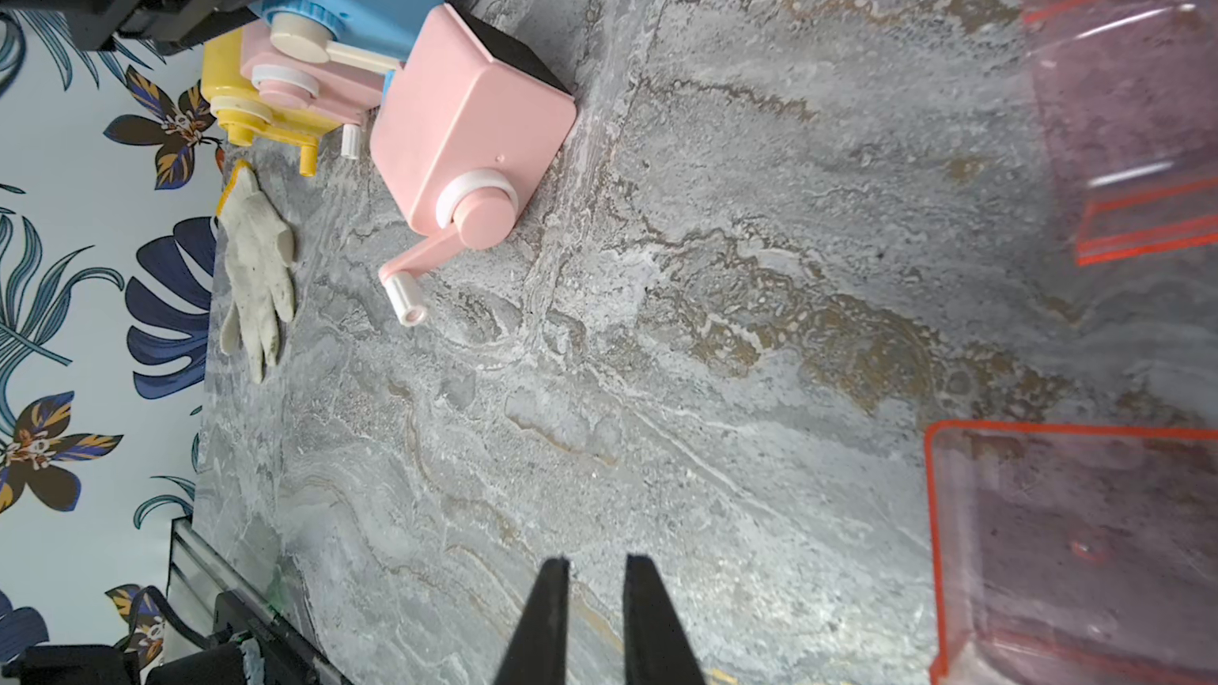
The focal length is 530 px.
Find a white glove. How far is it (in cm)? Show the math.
Location: (258, 266)
Edge pixels: (255, 172), (259, 382)
Apparent size = sqrt((259 - 255)^2 + (382 - 172)^2) = 210 px
Actual size: about 19.6 cm
Depth = focal length * actual size / apparent size = 530 * 19.6 / 210 = 49.5 cm
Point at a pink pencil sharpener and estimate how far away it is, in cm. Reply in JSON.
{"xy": [471, 135], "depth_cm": 21.5}
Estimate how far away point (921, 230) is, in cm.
14.4
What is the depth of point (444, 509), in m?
0.276
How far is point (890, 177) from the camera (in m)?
0.150
